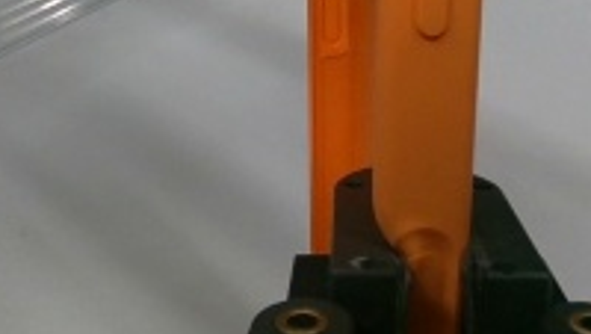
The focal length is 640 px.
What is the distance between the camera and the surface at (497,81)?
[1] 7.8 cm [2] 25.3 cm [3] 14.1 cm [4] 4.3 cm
2
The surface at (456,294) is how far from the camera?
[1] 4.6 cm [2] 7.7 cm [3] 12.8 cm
2
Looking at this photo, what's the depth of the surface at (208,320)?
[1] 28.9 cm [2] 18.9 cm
2
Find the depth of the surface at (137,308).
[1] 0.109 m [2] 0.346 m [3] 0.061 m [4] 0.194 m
4
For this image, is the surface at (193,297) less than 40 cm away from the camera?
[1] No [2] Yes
2
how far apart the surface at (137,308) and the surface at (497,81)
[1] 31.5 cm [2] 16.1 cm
2
